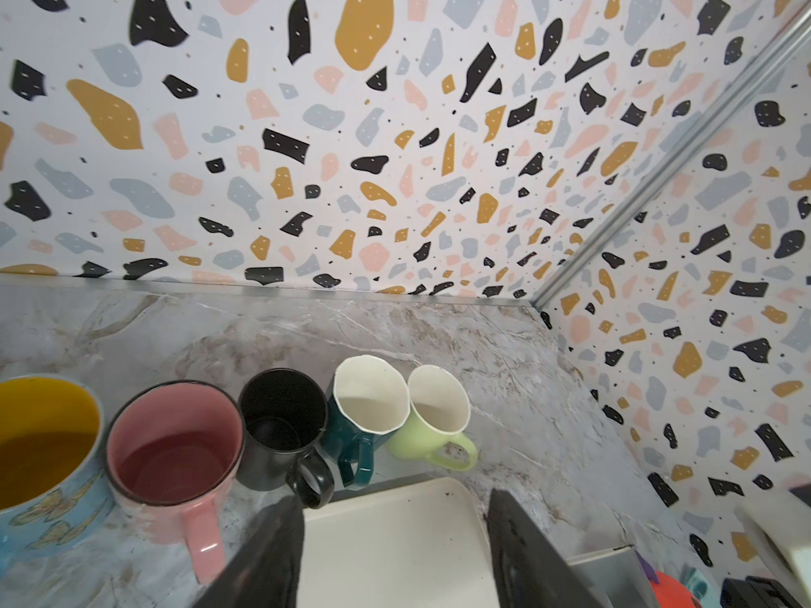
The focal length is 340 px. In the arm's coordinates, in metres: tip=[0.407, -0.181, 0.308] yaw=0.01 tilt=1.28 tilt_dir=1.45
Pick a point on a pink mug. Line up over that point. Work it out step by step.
Pink mug: pixel (174, 442)
Spot straight below the gripper: below the image
Error right in the image: about -0.105 m
Error up in the image: about 0.119 m
Image right, in the arm's axes = (cos(yaw), sin(yaw)) = (cos(0.01), sin(0.01)) = (1.000, 0.010)
Image up, in the arm's axes = (-sin(yaw), cos(yaw)) = (-0.010, 1.000)
Move = error right * image right + error up * image up = -0.105 * (1.000, 0.010) + 0.119 * (-0.010, 1.000) = (-0.106, 0.118) m
New position = tip + move = (0.407, -0.181) + (-0.106, 0.118) = (0.301, -0.063) m
Length of the move = sqrt((-0.106)^2 + 0.118^2) = 0.159 m
Lined up before moving (within 0.02 m)? 0.159 >= 0.02, so no
